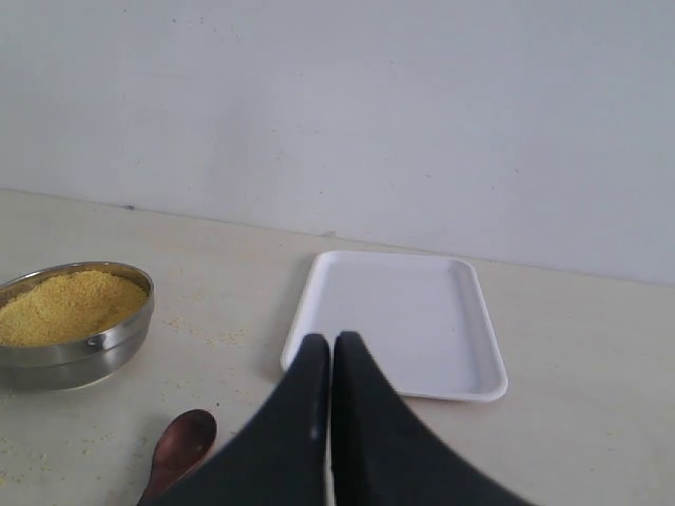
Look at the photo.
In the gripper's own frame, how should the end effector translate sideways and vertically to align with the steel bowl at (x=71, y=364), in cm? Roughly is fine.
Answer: 20 to the left / 16 down
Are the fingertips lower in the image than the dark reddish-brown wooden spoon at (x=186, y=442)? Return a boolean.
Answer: False
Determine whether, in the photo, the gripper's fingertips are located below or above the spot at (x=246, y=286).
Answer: Below
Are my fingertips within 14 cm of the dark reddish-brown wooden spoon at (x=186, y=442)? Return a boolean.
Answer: False
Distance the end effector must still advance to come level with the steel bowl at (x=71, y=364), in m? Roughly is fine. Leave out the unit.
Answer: 0.24
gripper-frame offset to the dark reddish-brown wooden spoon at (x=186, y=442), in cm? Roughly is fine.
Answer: 10 to the left / 20 down / 20 forward
